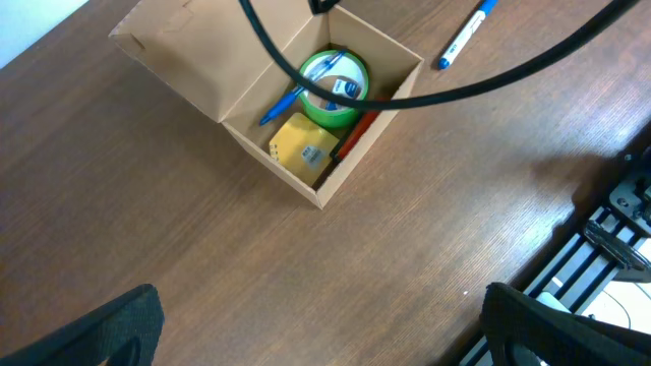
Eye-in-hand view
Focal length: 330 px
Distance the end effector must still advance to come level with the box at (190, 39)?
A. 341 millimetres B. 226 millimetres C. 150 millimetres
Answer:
A
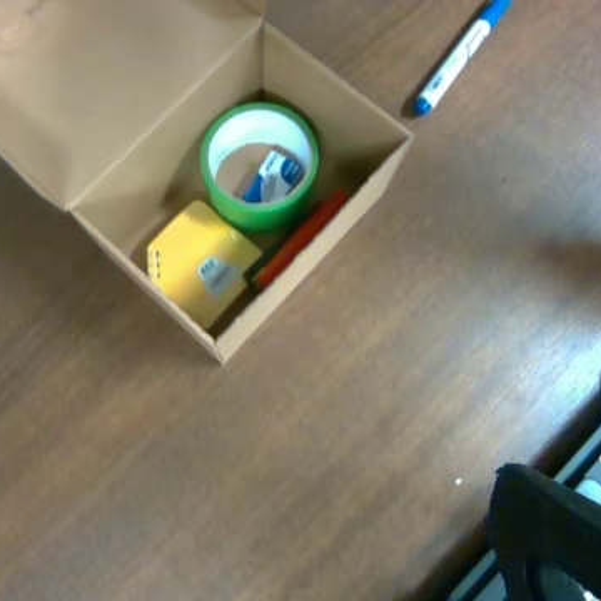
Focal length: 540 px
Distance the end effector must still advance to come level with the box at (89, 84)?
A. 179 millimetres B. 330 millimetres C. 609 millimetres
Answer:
B
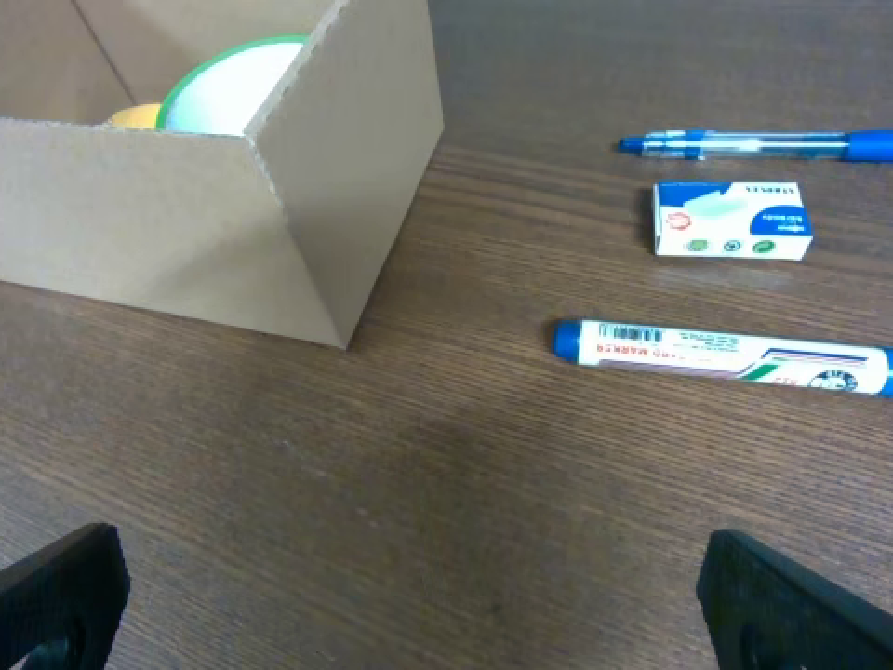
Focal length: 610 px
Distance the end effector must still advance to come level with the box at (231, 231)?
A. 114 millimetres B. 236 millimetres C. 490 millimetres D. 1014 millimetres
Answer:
A
